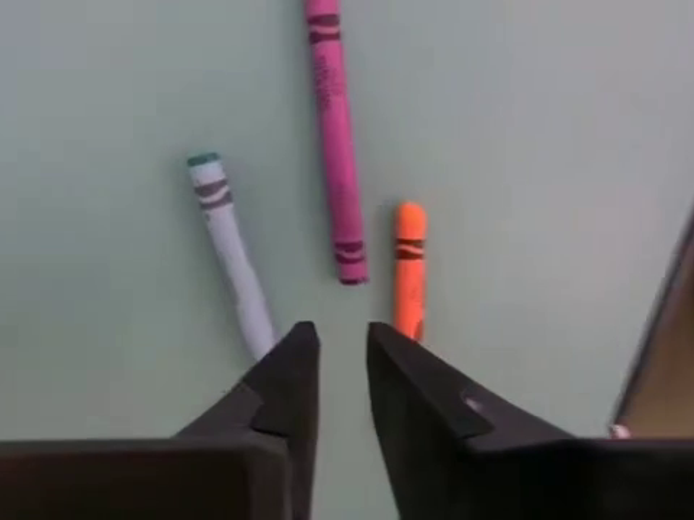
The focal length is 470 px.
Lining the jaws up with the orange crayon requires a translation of 21 mm right and 24 mm up.
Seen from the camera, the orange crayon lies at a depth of 130 mm.
